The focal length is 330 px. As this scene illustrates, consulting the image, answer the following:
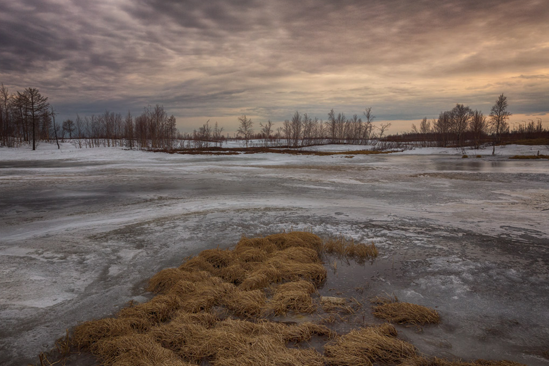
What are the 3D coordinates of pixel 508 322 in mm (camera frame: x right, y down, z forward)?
(2622, 1567, 3664)

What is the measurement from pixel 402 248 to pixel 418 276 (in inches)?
53.4

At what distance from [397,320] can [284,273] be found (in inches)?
71.8

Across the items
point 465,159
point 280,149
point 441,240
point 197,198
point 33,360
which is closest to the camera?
point 33,360

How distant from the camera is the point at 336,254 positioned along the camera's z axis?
20.0 ft

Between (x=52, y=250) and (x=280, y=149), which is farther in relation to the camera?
(x=280, y=149)

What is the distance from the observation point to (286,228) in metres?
7.62

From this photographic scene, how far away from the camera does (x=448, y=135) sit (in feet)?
243

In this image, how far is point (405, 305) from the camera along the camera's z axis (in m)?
3.86

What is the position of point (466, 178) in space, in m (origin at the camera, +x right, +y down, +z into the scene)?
(9.98, -0.18, 17.30)

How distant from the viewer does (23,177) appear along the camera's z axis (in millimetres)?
17546

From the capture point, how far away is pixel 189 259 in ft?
18.4

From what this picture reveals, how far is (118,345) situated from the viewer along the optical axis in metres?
3.05

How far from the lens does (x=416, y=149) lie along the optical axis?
54.4m

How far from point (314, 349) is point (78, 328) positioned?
247 centimetres

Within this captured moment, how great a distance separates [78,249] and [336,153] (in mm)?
37446

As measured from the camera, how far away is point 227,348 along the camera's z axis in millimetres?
3056

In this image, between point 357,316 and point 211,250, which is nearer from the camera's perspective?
point 357,316

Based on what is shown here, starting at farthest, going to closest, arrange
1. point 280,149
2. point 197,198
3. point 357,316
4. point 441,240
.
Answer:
point 280,149, point 197,198, point 441,240, point 357,316

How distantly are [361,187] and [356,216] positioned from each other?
5.93m

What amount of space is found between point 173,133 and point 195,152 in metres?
24.0

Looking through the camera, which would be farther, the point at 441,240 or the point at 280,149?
the point at 280,149

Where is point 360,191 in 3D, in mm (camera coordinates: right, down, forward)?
(3460, 354, 13282)
